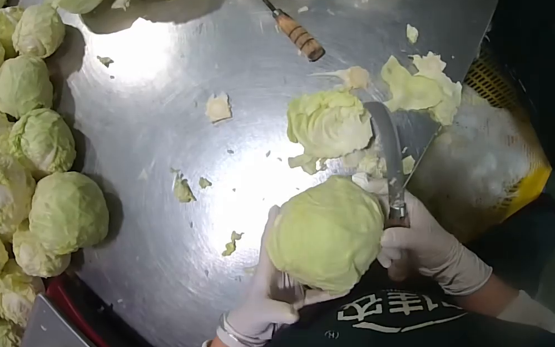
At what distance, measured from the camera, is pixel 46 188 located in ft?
1.43

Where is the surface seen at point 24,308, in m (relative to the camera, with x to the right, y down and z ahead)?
(-0.488, 0.276, 0.490)

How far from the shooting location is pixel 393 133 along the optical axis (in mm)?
315

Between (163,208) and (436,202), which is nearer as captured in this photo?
(163,208)

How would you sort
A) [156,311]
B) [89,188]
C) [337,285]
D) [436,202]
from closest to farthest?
[337,285] → [89,188] → [156,311] → [436,202]

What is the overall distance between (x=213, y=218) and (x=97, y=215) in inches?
7.01

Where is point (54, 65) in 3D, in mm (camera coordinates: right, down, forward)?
(-479, -215, 588)

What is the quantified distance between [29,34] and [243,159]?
1.616 ft

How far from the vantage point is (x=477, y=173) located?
79.8cm

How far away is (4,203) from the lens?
1.321ft

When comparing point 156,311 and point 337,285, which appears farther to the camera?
point 156,311

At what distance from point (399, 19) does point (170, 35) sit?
15.00 inches

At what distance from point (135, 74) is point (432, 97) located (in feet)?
1.57

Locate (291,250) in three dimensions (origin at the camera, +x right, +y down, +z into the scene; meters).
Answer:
(0.013, 0.070, 0.309)

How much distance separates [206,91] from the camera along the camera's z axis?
0.51m

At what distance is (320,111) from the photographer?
0.46 metres

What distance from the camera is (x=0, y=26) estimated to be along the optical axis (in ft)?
1.71

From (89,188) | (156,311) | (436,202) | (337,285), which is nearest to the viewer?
(337,285)

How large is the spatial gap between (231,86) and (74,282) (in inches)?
18.58

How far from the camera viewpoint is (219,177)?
1.620 feet

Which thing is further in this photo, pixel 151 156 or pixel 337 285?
pixel 151 156

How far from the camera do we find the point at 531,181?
0.71 m

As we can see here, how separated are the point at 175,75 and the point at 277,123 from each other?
18.9 centimetres
